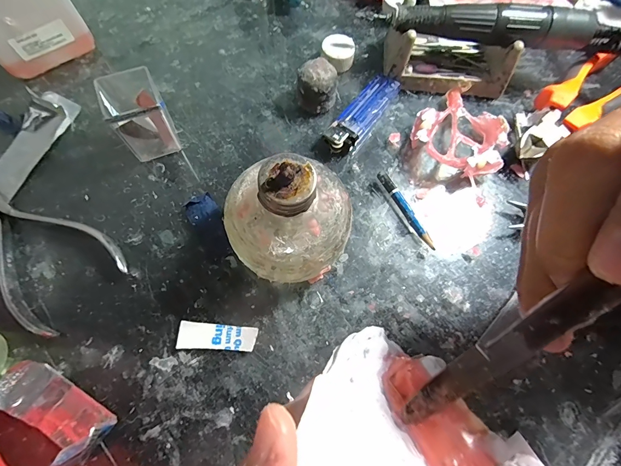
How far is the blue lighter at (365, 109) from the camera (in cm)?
26.2
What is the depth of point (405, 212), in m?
0.232
